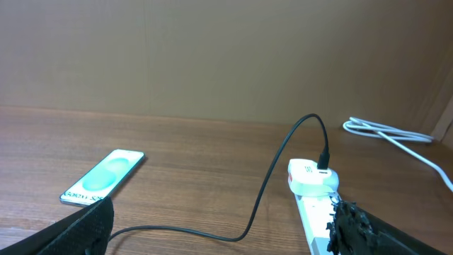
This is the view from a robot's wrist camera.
1. How far forward must the end effector still travel before its fingertips draw even with the white adapter at column 313, row 183 (millimetres)? Digits only.
195
2. Would the gripper have to move left or right to meet the white adapter at column 313, row 183?
right
3. In this picture, the phone at column 96, row 185 is left of the gripper or right?
left
4. what's the forward distance to the phone at column 96, row 185 from the fingertips along the tool axis
(in millimetres) Digits only.
218
